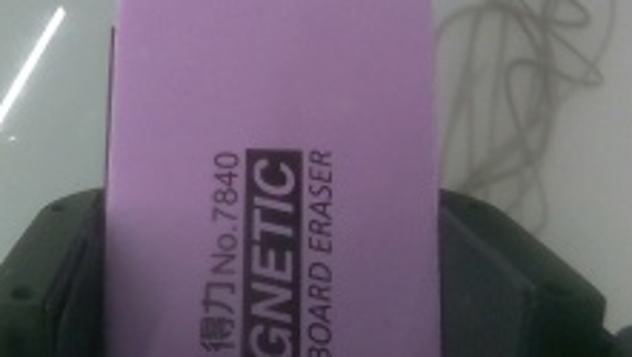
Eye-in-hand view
[INFO] foreground pick, the grey pen scribble at (513, 41) vs the eraser at (270, 227): eraser
[INFO] depth to the surface at (627, 244) (centimeters): 19.2
[INFO] viewer distance to the surface at (361, 178) (centimeters): 8.6
